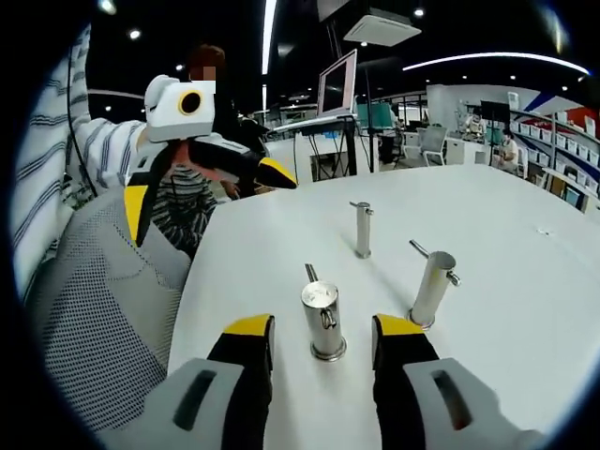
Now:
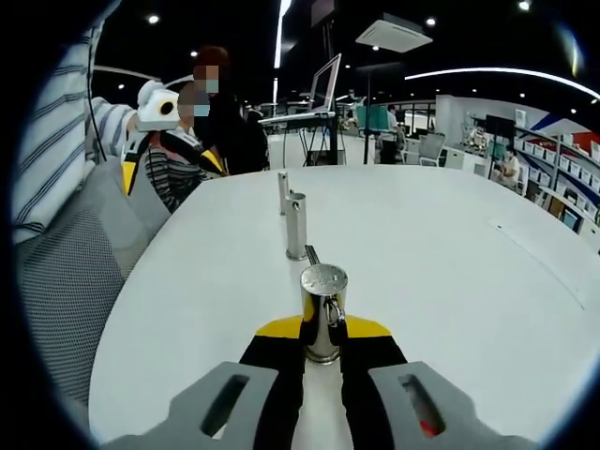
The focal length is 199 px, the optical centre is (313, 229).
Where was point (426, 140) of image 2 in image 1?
[425, 132]
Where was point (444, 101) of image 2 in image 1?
[436, 91]
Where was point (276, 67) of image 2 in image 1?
[263, 73]
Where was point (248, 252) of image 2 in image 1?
[353, 331]
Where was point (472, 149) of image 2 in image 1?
[469, 137]
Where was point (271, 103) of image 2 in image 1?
[261, 110]
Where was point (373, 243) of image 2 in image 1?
[476, 282]
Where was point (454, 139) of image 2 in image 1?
[449, 128]
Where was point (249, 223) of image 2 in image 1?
[322, 276]
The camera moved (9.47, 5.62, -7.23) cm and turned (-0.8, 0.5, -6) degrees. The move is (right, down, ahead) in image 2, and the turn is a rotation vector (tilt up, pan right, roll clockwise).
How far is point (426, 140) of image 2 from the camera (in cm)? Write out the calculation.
Same point in image 1: (425, 132)
Lens distortion: too large to triangulate
Depth by eye ≈ 224.4 cm
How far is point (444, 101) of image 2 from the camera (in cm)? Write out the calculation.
Same point in image 1: (436, 91)
Lens distortion: too large to triangulate
Depth by eye ≈ 391.2 cm
